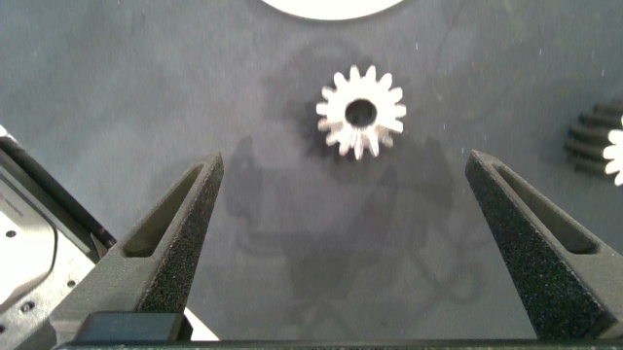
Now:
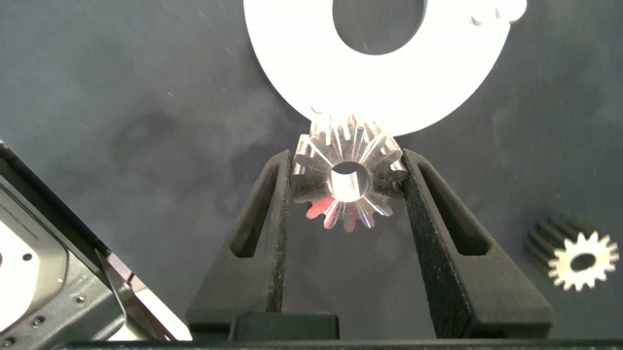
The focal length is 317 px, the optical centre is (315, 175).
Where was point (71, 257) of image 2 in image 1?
[61, 237]
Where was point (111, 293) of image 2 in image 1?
hidden
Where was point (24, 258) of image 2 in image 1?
[8, 234]
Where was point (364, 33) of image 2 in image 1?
out of view
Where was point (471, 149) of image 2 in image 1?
[478, 22]
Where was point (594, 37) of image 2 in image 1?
out of view
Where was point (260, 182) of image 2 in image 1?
on the gripper
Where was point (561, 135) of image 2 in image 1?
out of view
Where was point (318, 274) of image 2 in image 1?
[313, 211]
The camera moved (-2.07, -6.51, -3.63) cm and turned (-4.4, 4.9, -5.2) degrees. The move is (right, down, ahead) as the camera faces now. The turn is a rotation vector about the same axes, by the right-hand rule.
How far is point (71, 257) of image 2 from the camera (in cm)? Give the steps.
In image 1: (61, 237)
Lens distortion: small
Corrected for the turn = (61, 237) rotated by (4.4, -4.9, 5.2) degrees = (12, 190)
Disparity in y = 190 - 257 = -67 px
Pixels from centre = 190 - 175 = 15 px
Depth = (focal length × move down - pixels from centre × move ahead) / disparity = (317 × (-6.51) - 15 × (-3.63)) / (-67) = (-2063.67 - (-54.45)) / (-67) = -2009.22 / (-67) = 30.0 cm
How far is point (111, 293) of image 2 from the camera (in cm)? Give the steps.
In image 1: hidden, so can't triangulate
Depth ≈ 30.7 cm
